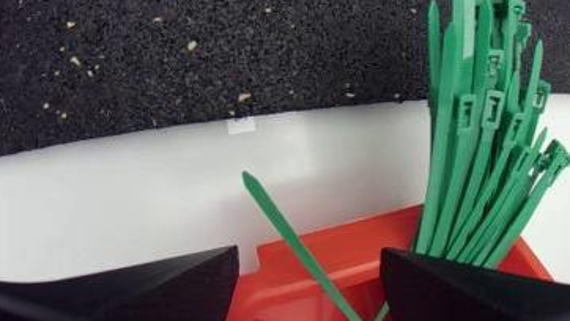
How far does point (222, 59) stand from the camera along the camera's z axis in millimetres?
173

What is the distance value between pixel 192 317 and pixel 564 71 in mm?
303

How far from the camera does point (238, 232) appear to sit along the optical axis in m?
0.201

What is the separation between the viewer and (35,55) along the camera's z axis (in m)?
0.153

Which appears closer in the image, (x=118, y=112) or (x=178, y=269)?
(x=178, y=269)

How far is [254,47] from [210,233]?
0.343 feet

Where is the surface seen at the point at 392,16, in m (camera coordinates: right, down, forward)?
(0.060, -0.083, 0.186)

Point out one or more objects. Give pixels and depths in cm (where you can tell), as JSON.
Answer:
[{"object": "black mat", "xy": [221, 7], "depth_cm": 16.9}, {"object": "green ties", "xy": [479, 118]}]

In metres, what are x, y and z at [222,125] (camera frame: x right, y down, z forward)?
(-0.034, -0.019, 0.190)

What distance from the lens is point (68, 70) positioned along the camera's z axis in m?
0.159

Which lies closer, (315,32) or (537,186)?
(537,186)

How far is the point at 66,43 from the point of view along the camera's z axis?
15.6 centimetres

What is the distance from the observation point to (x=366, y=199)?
21.1cm

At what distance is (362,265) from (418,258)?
0.161 feet

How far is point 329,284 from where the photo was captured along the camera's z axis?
0.139 metres

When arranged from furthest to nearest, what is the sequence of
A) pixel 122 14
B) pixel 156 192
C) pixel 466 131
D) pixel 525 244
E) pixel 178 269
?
1. pixel 156 192
2. pixel 122 14
3. pixel 525 244
4. pixel 466 131
5. pixel 178 269

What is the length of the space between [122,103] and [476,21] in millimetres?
162

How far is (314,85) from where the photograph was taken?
18.4 cm
